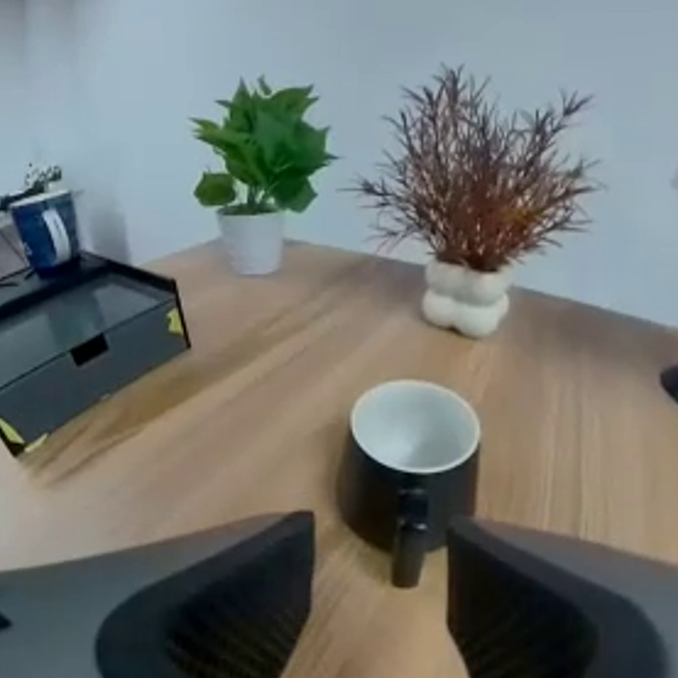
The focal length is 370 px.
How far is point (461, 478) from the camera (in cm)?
18.1
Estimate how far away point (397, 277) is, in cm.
56.0
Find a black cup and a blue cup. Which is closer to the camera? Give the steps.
Black cup: at (395, 429), depth ≈ 23.2 cm
Blue cup: at (47, 226), depth ≈ 31.4 cm
Compare the depths: 23.2 < 31.4
Answer: black cup
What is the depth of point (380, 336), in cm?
40.2
